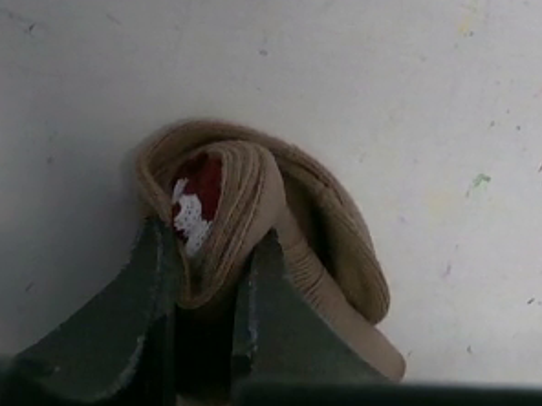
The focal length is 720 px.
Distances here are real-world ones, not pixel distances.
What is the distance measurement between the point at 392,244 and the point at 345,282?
1.61 inches

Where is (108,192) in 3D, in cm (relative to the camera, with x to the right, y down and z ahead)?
(-3.5, -0.2, 15.5)

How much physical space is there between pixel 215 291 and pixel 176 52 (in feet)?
0.219

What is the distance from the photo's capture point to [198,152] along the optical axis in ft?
0.515

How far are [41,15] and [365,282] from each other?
0.097 m

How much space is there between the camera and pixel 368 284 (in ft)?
0.582

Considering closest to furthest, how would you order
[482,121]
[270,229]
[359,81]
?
[270,229] → [359,81] → [482,121]

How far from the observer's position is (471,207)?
8.86 inches

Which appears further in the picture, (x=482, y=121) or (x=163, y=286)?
(x=482, y=121)

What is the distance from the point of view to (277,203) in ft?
0.480

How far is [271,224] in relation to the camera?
14.3 cm

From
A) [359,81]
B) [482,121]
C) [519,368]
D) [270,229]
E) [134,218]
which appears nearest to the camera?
[270,229]

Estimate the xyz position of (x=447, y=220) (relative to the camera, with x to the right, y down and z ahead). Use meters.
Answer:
(0.054, 0.005, 0.221)

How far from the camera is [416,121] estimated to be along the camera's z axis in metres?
0.199

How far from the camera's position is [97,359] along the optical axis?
7.9 centimetres

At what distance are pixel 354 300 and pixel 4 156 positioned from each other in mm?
89

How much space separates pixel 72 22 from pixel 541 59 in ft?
0.480

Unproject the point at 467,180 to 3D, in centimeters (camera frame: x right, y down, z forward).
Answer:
(6.0, -0.7, 21.9)

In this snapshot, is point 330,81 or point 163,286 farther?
point 330,81

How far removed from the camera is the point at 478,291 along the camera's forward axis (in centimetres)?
24.2

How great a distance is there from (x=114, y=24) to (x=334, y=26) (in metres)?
0.056

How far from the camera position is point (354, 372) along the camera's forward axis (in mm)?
77
